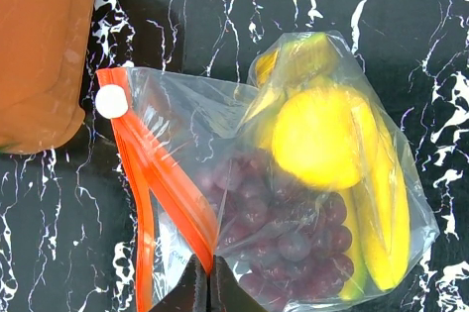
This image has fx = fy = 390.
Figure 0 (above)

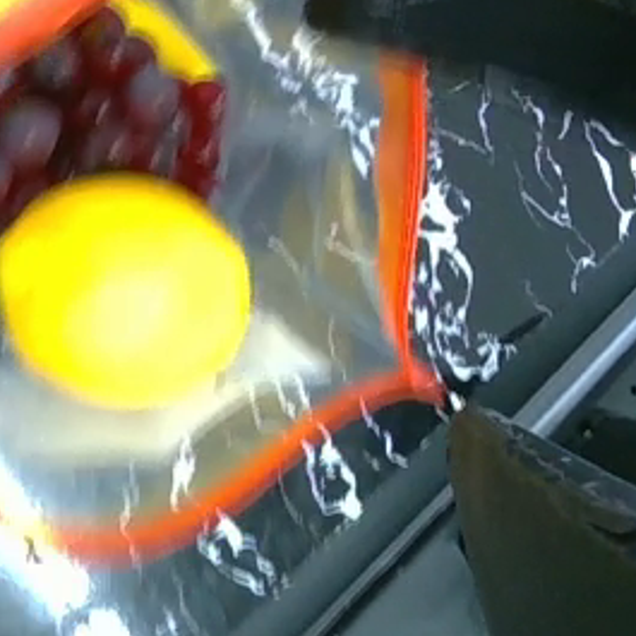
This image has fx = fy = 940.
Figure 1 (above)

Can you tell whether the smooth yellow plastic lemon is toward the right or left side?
left
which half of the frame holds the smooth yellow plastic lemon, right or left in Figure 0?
right
